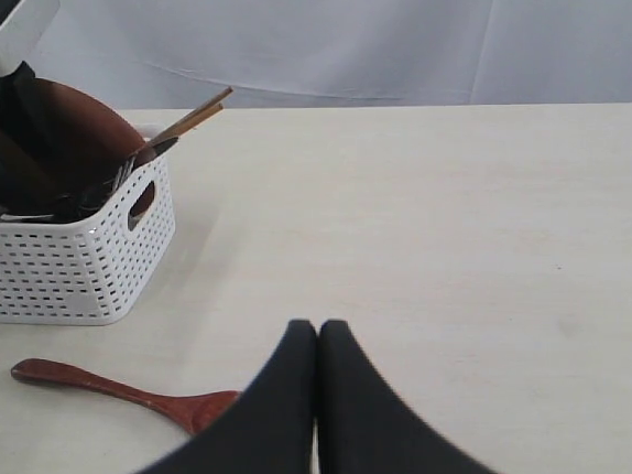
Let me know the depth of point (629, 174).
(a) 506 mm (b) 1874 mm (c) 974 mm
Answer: a
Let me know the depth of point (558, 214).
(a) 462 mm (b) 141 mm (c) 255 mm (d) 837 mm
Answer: a
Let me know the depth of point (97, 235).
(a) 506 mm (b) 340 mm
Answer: b
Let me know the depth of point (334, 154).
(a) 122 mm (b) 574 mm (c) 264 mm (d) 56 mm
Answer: b
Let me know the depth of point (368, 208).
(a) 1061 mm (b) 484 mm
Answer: b
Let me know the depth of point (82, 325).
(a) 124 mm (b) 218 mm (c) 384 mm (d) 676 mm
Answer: c
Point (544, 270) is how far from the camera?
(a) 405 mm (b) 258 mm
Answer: a
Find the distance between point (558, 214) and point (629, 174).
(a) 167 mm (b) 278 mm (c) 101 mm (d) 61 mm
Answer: c
